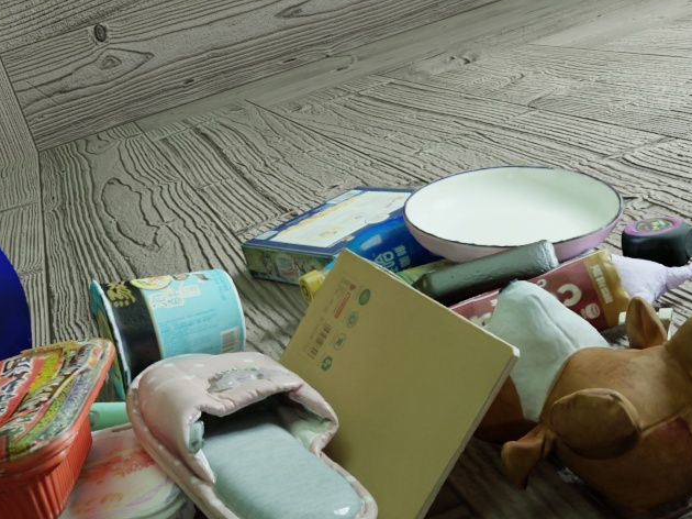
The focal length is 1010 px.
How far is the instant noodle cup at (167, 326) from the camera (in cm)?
91.7
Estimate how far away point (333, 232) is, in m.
1.078
